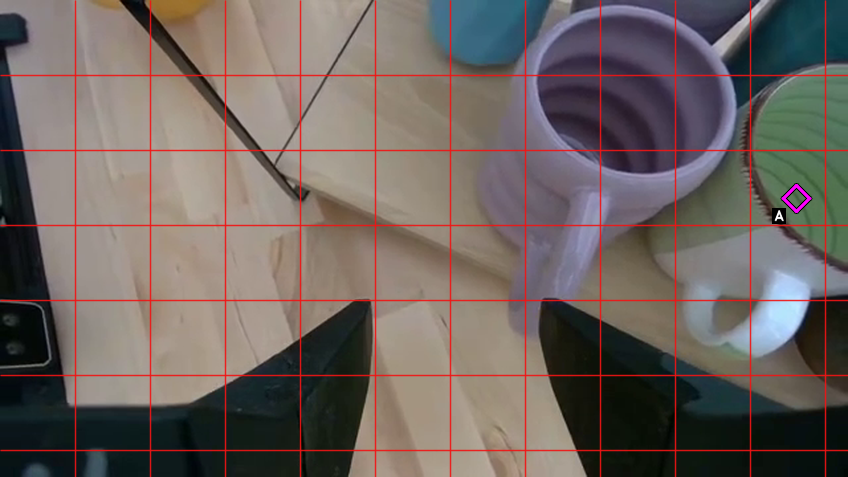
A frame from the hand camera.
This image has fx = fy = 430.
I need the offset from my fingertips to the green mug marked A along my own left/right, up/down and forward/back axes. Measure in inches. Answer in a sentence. The move that takes the tool tip to the green mug marked A, in its own frame, is 6.7 inches to the right, 0.1 inches up and 4.1 inches forward.
